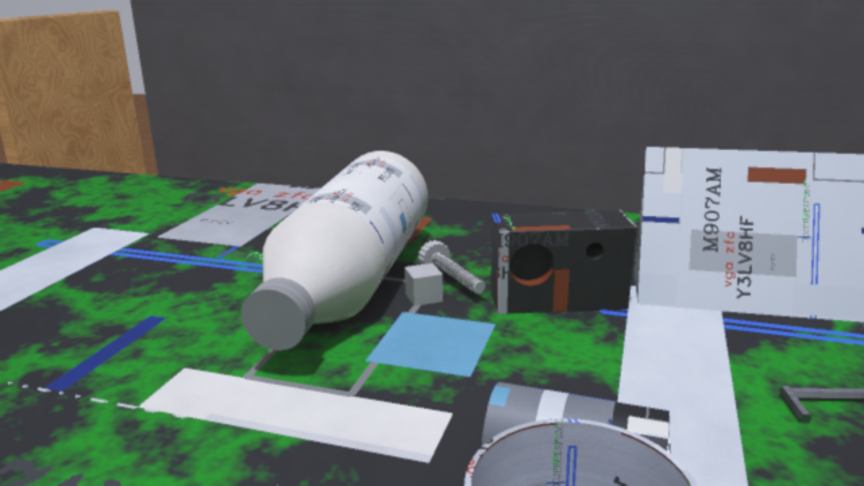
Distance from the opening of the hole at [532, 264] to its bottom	0.008 m
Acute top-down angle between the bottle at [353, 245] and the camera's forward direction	12°
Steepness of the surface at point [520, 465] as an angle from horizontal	89°
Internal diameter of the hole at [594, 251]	0.010 m
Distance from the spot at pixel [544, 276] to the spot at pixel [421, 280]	0.067 m
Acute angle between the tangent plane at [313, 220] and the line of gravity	67°
